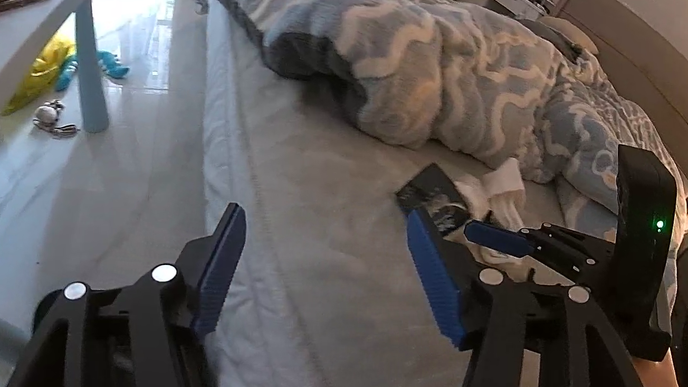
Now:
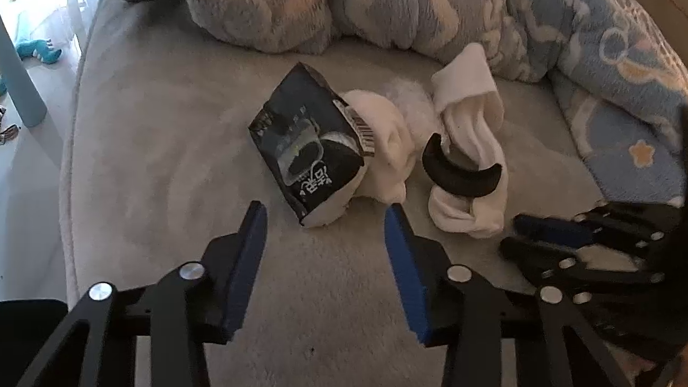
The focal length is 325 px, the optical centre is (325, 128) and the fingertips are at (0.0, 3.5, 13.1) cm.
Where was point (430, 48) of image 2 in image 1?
[482, 156]
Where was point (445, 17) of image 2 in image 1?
[497, 138]
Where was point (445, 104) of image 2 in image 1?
[492, 194]
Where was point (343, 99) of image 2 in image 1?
[453, 186]
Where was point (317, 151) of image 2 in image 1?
[448, 211]
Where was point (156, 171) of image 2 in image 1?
[345, 211]
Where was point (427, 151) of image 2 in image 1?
[483, 220]
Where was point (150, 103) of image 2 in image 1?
[330, 167]
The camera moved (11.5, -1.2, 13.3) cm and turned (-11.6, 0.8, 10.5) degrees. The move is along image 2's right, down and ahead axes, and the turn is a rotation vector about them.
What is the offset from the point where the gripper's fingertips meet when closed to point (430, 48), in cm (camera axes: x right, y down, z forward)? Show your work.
In image 1: (482, 156)
Lens distortion: too large to triangulate
Estimated depth ≈ 28.7 cm
Right of the camera ≈ 9.8 cm
Down from the camera ≈ -7.5 cm
Offset = (right, down, depth) − fingertips = (9.8, -7.5, 28.7) − (0.0, 3.5, 13.1) = (9.8, -11.0, 15.6) cm
Between the fingers? no
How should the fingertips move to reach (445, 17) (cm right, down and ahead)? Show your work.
In image 1: (497, 138)
Lens distortion: too large to triangulate
Estimated depth ≈ 25.8 cm
Right of the camera ≈ 10.4 cm
Down from the camera ≈ -9.7 cm
Offset = (right, down, depth) − fingertips = (10.4, -9.7, 25.8) − (0.0, 3.5, 13.1) = (10.4, -13.2, 12.7) cm
Between the fingers? no
